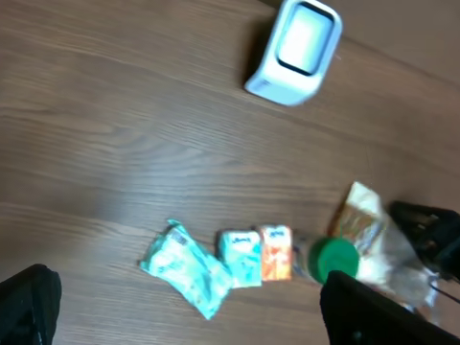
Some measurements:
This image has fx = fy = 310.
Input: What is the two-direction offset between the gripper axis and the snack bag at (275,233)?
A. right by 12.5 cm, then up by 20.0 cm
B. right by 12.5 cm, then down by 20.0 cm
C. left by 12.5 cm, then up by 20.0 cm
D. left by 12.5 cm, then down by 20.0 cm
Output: B.
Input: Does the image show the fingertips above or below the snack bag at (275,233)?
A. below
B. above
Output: A.
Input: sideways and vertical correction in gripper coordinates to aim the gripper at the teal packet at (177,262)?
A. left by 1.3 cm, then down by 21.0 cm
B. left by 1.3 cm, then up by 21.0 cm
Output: A.
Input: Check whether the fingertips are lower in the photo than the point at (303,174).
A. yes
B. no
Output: A.
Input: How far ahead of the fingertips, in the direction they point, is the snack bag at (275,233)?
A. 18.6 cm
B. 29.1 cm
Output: B.
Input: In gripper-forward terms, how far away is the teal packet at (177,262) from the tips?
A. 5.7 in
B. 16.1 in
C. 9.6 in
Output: C.
